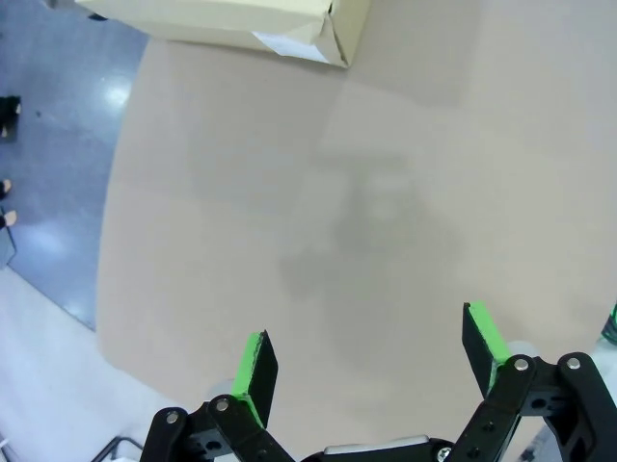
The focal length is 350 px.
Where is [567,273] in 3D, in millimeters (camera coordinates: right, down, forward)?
(265, 38, 291)

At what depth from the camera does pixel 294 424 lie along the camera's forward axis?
1.251ft

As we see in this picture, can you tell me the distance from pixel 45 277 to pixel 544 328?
2.230 metres

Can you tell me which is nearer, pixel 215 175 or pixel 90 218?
pixel 215 175

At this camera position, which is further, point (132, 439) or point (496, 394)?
point (132, 439)

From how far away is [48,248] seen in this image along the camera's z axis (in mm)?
1578

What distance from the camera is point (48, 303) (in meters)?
1.658

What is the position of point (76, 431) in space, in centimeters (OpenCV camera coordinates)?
(-171.9, 144.0, 187.7)

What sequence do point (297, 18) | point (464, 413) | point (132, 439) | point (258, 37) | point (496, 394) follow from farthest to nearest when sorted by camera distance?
point (132, 439), point (464, 413), point (258, 37), point (297, 18), point (496, 394)

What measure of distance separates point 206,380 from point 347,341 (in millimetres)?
184

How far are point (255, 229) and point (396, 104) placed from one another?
18.0cm

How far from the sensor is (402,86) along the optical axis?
29.2cm

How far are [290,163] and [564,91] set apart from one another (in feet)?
0.939

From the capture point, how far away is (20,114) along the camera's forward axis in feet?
4.835

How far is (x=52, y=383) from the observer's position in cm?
181.5

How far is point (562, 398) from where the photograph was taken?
76 mm

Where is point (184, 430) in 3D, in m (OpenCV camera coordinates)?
(-0.035, 0.055, 0.084)

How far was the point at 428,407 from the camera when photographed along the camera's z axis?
1.132 feet

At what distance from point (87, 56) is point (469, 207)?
1.824 meters

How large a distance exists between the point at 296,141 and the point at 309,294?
0.490ft

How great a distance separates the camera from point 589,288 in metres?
0.287

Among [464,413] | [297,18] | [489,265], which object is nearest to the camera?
[297,18]

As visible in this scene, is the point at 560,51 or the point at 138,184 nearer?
the point at 560,51
